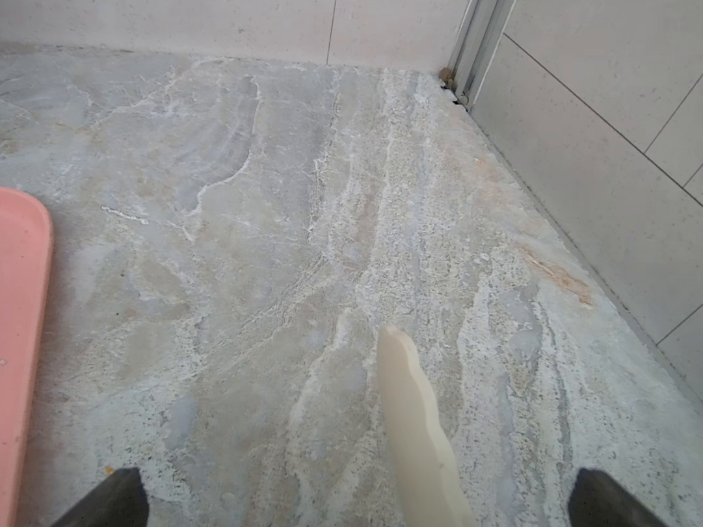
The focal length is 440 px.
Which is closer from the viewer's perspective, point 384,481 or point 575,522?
point 575,522

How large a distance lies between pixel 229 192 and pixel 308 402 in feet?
0.45

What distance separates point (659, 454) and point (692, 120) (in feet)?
0.67

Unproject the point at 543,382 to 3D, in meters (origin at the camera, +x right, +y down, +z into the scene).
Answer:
(0.098, 0.056, 0.224)

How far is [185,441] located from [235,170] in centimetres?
16.4

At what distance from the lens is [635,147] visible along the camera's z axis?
32.5cm

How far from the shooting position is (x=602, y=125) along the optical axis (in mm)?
349

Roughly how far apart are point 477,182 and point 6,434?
0.980ft

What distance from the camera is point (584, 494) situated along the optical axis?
0.09m

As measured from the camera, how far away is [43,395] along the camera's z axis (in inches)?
6.77

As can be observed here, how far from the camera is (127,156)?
0.888 feet

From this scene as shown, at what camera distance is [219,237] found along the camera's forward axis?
9.55 inches

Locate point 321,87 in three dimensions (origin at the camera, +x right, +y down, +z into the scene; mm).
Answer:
(-27, -144, 378)

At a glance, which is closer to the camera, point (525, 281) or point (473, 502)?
point (473, 502)

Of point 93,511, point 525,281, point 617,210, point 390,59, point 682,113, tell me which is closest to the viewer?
point 93,511

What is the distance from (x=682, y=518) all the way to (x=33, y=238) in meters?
0.32

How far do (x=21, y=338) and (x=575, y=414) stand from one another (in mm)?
250

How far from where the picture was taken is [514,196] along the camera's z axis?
0.33 meters

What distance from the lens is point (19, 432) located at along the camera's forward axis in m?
0.15

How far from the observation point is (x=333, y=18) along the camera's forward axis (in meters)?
0.42

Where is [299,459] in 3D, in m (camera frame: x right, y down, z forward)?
(-0.020, 0.072, 0.176)

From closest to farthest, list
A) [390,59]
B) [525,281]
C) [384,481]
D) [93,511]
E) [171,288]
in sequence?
[93,511] < [384,481] < [171,288] < [525,281] < [390,59]

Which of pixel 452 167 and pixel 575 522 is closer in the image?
pixel 575 522
